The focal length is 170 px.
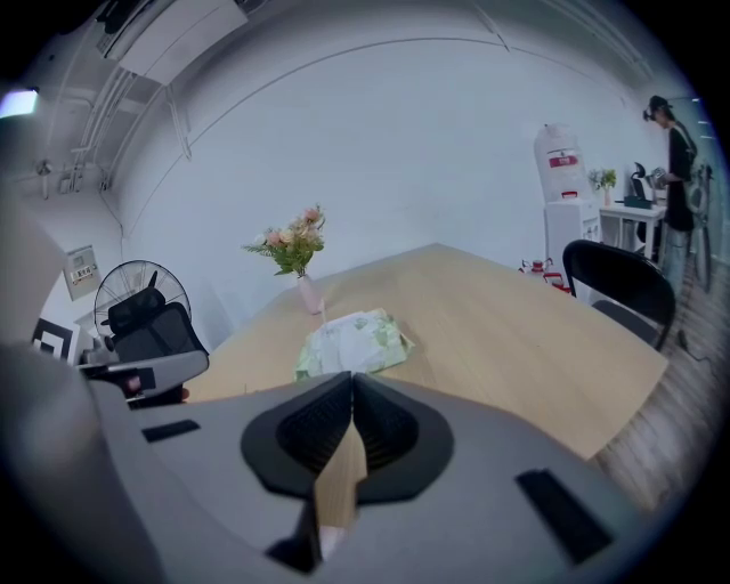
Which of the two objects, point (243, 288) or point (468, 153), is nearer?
point (468, 153)

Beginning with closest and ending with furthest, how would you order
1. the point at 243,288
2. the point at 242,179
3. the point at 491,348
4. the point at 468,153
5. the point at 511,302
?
1. the point at 491,348
2. the point at 511,302
3. the point at 468,153
4. the point at 242,179
5. the point at 243,288

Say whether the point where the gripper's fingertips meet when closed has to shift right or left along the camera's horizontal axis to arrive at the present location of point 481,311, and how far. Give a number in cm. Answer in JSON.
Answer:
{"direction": "right", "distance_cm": 23.2}

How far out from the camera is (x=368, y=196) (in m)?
0.86

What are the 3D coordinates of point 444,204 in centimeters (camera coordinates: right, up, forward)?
(46.6, 47.2, 83.0)

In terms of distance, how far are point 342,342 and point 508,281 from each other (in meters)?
0.39

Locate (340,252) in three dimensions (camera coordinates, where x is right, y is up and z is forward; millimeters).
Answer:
(-108, 221, 977)

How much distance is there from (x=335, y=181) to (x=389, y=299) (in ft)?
2.48

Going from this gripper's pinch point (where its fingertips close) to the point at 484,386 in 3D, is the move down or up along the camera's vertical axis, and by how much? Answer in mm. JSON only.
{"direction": "down", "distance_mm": 56}

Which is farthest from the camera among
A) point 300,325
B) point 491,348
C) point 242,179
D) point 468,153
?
point 242,179

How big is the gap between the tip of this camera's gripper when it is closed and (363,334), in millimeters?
126

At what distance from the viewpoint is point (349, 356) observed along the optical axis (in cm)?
22.2

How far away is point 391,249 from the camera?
0.95 m

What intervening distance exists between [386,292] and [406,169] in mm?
728

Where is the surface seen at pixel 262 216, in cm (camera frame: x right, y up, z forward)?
(-59.5, 46.3, 93.9)

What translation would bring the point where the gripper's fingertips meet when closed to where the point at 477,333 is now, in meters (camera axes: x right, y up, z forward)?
(0.193, -0.014, 0.129)

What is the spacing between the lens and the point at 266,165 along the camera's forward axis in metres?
0.82

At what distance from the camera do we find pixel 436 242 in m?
0.91

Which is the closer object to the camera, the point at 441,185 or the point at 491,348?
the point at 491,348

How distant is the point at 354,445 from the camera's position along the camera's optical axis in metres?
0.15

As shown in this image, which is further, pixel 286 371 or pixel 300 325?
pixel 300 325

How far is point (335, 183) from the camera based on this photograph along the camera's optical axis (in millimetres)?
845

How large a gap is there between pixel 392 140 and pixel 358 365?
1047mm

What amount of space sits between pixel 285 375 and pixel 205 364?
176 millimetres

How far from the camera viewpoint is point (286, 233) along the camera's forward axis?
39.9 cm

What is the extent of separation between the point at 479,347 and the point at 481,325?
5.2 cm

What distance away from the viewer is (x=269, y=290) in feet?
3.70
